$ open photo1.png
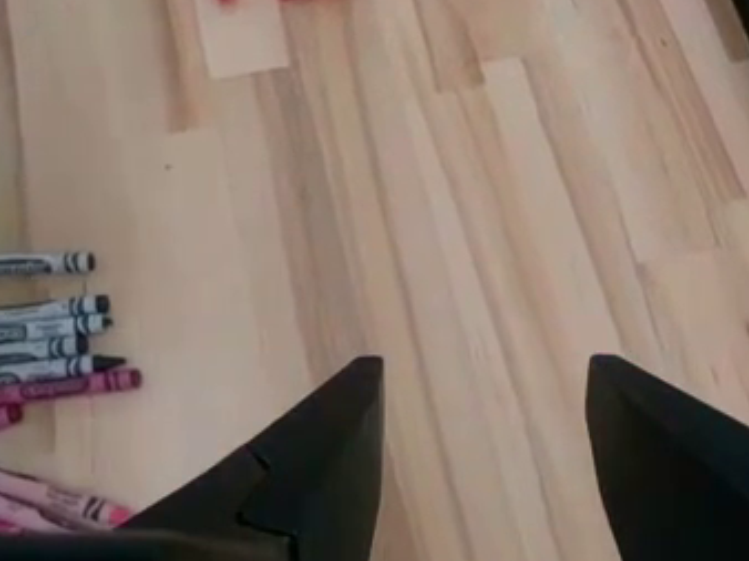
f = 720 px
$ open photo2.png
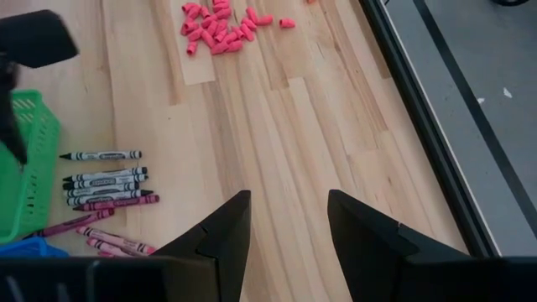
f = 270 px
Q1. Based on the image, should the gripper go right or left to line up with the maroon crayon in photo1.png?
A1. Left

